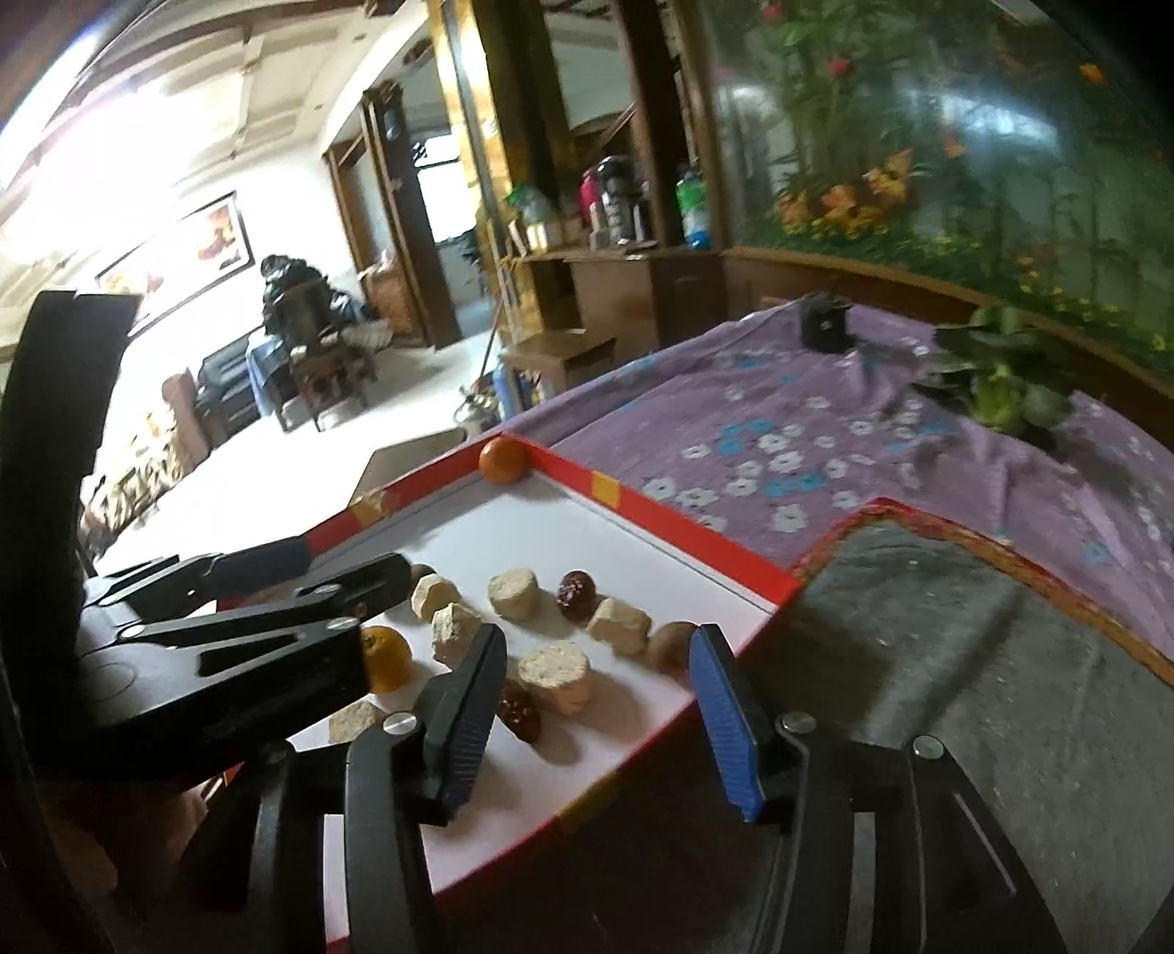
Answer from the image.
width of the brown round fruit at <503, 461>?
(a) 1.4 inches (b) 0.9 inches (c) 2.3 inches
a
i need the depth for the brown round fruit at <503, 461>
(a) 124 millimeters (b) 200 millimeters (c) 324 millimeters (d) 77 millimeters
c
